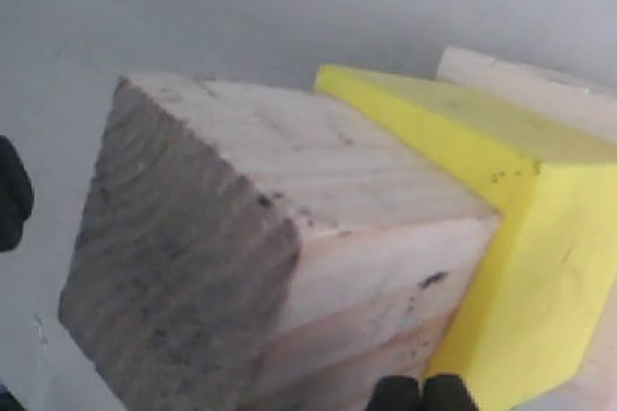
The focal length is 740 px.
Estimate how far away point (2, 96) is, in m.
0.578
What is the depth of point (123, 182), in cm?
12.3
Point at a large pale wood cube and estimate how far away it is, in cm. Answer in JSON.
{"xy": [275, 258], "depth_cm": 10.2}
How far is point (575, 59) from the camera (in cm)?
27.7
